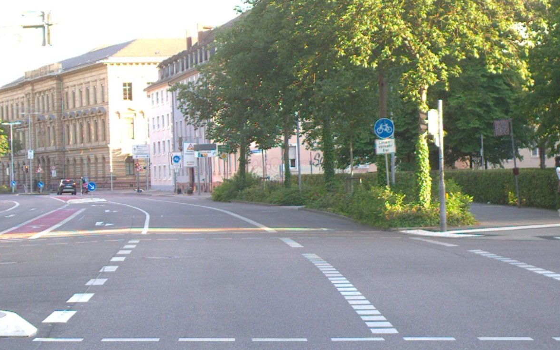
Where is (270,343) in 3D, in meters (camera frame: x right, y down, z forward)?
(-0.09, 1.55, 15.03)

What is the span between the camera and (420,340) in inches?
597

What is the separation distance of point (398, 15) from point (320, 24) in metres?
2.73

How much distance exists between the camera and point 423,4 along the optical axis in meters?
45.2

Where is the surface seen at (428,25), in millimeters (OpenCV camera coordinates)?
(4143, -4130, 45550)

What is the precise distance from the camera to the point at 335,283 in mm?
22471

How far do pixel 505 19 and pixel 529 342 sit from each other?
30.8 meters

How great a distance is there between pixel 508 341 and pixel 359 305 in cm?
431

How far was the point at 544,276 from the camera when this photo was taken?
941 inches

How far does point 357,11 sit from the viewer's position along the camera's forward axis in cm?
4331

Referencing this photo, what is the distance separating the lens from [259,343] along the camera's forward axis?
15.0 m

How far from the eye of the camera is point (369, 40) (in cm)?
4100

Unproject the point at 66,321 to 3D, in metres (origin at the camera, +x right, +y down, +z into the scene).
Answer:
(-2.28, 1.55, 17.27)

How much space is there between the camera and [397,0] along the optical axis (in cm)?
4298

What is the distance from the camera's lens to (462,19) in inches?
1626
